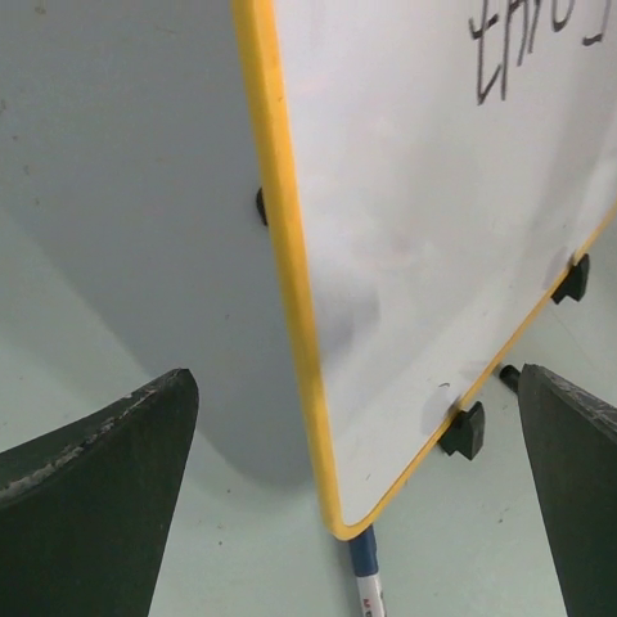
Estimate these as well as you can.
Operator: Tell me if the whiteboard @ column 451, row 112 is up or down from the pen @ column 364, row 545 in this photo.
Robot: up
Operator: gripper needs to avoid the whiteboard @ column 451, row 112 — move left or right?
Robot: left
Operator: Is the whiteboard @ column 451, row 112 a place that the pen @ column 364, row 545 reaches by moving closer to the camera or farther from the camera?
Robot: closer
